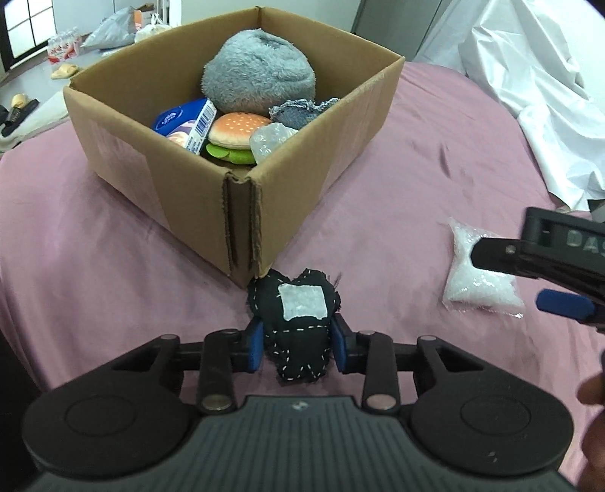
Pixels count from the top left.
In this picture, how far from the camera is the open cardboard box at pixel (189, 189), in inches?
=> 4.0 inches
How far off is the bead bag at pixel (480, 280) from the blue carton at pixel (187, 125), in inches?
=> 8.9 inches
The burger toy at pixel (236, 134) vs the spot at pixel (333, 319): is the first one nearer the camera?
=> No
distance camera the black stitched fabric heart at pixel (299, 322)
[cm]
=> 13.1 centimetres
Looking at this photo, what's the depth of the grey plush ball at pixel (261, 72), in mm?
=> 175 millimetres
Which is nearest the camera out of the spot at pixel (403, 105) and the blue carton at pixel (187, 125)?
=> The blue carton at pixel (187, 125)
